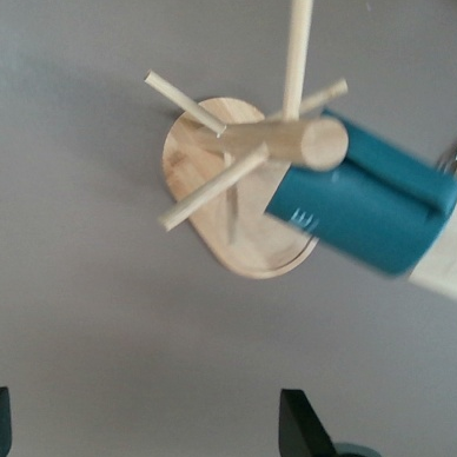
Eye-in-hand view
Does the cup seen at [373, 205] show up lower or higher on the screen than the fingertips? higher
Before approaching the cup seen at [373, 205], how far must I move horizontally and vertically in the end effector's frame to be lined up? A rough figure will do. right: 5 inches, up: 3 inches
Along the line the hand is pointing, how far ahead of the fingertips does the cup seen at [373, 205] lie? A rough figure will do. 4 inches
